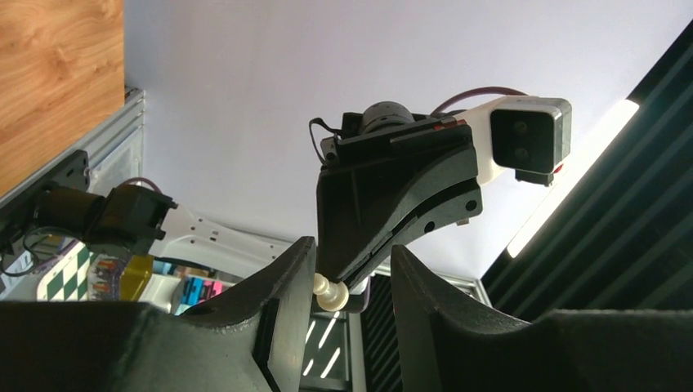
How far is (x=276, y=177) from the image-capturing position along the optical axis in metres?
0.807

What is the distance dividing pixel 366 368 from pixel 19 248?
11.492 ft

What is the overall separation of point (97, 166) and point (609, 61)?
0.949 metres

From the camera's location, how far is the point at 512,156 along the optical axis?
0.233 meters

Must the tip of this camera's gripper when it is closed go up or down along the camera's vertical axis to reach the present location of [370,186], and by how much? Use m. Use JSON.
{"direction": "up", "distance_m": 0.027}

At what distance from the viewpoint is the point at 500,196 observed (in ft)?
2.829

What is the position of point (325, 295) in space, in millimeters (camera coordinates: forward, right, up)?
(166, -13, -45)

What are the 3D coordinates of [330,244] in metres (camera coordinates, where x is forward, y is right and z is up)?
(0.190, -0.012, -0.024)

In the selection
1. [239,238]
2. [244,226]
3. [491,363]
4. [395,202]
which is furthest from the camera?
[244,226]

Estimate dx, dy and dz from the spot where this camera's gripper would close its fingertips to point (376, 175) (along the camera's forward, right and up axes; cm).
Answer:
(7.4, 1.6, 3.3)

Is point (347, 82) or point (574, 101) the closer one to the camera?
point (347, 82)

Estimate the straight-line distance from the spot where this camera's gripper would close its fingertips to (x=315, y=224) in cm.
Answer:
75.4

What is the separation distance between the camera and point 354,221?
201 mm

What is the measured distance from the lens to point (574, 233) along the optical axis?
6.483 ft

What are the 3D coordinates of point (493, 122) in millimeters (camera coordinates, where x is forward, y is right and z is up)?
(231, 92, 50)

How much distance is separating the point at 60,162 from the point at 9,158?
94 mm

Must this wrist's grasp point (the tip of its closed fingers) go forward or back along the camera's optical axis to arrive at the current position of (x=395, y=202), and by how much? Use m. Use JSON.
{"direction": "forward", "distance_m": 0.050}

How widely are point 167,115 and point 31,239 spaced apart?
1.149 ft

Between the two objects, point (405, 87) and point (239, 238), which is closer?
point (239, 238)

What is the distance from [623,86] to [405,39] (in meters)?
0.470

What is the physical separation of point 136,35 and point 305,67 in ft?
0.976

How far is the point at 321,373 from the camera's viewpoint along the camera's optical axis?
348.1 cm

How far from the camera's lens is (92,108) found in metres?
0.509

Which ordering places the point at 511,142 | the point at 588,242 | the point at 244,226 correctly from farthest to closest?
1. the point at 588,242
2. the point at 244,226
3. the point at 511,142

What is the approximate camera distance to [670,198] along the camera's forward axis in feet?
5.330

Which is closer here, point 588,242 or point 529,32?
point 529,32

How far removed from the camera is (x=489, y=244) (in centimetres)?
95.6
